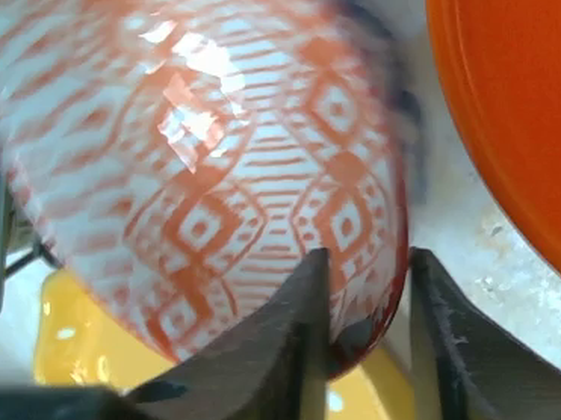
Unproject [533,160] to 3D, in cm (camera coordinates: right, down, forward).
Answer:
(3.9, -0.7, 9.6)

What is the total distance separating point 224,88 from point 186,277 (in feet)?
0.158

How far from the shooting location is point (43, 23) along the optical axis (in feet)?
0.592

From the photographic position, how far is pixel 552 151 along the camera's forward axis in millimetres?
97

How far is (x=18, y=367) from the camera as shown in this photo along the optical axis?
0.363 metres

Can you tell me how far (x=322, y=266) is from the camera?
131mm

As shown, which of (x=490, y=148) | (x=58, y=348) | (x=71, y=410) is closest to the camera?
(x=71, y=410)

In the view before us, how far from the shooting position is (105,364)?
0.271 m

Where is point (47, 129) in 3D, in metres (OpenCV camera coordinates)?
(-0.061, -0.022, 0.187)

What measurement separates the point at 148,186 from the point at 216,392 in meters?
0.109

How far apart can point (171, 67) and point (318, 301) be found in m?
0.085

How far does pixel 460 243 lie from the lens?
6.76 inches

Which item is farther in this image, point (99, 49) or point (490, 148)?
point (99, 49)

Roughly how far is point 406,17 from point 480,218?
0.055 m

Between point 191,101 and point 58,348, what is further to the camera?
point 58,348

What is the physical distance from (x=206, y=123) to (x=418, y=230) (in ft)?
0.209

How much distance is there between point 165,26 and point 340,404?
4.78 inches

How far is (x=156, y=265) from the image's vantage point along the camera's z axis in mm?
174

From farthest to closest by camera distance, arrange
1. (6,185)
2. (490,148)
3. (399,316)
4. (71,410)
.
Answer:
(6,185) → (399,316) → (490,148) → (71,410)

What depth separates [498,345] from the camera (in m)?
0.089

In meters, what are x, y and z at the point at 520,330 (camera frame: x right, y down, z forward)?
(0.064, 0.032, 0.169)

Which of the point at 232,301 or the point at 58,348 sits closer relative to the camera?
the point at 232,301

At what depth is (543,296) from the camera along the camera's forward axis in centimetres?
16.1
